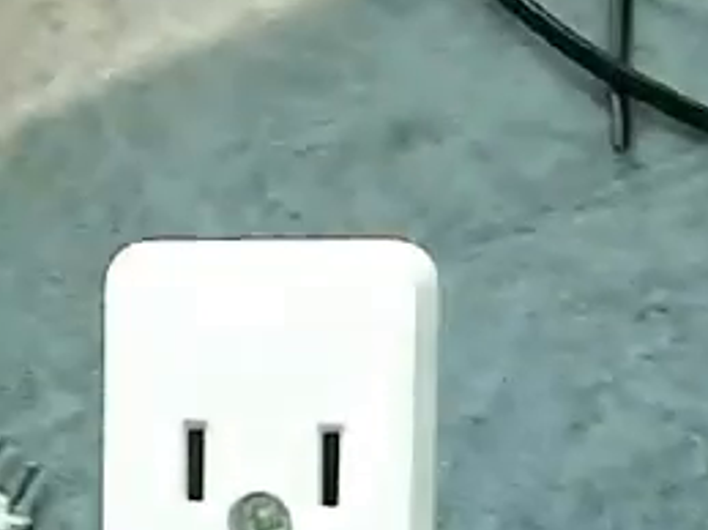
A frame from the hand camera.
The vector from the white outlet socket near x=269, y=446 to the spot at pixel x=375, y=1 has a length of nine inches.
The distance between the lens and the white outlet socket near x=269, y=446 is five inches.
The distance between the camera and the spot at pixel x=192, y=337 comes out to five inches.
